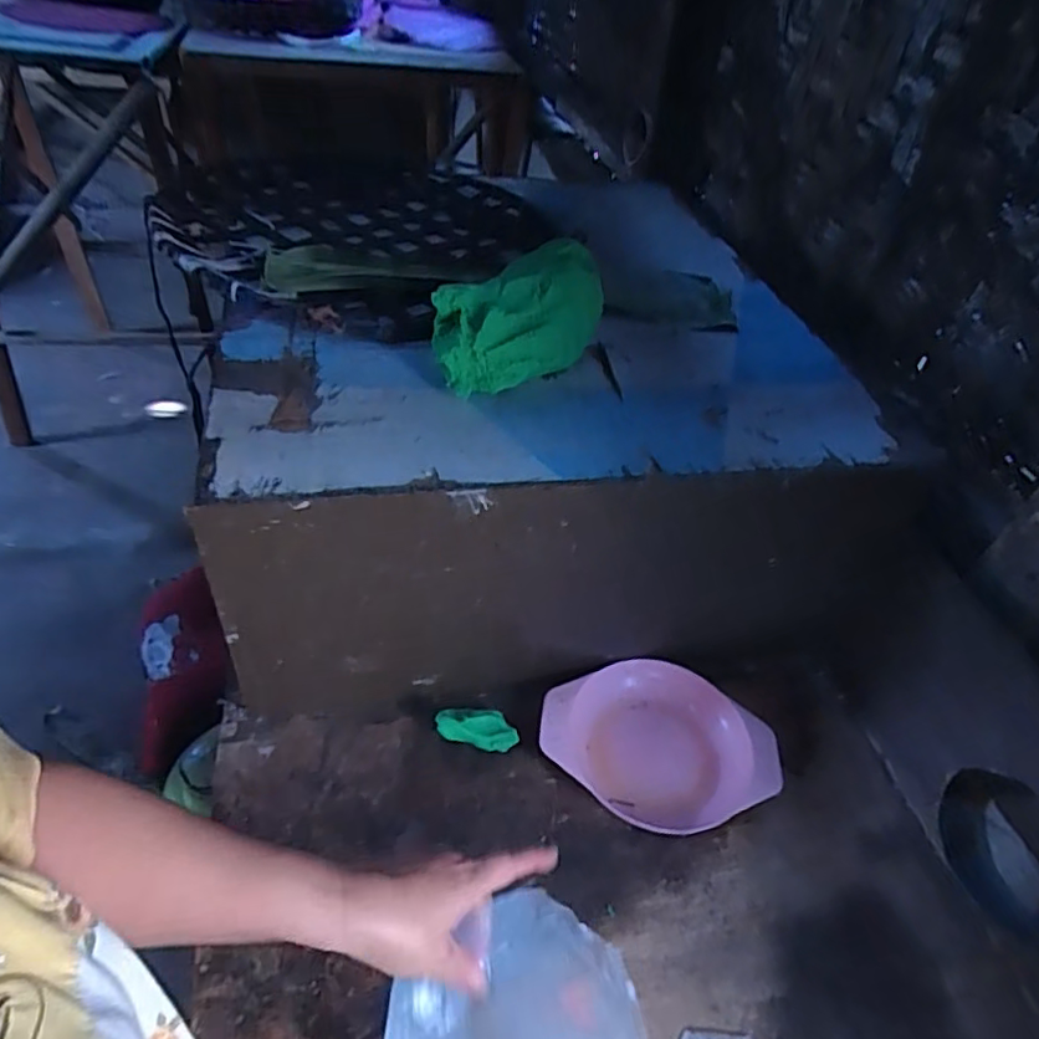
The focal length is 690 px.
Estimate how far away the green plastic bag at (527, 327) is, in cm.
51.4
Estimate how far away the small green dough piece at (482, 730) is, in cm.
56.2
